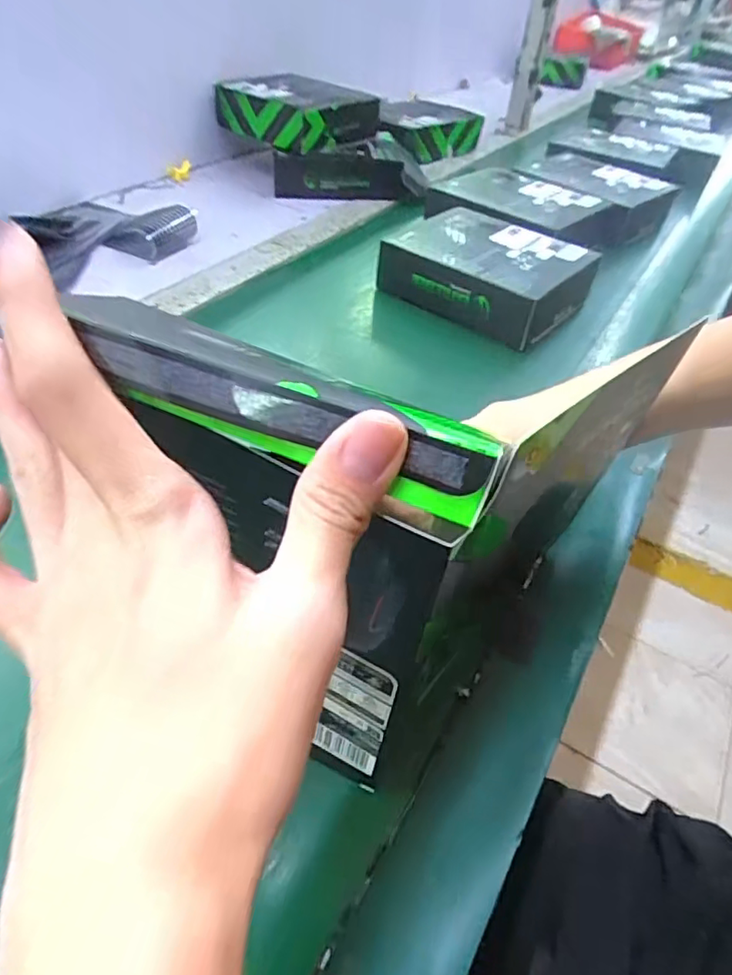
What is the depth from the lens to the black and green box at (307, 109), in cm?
80.2
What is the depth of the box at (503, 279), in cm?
62.8
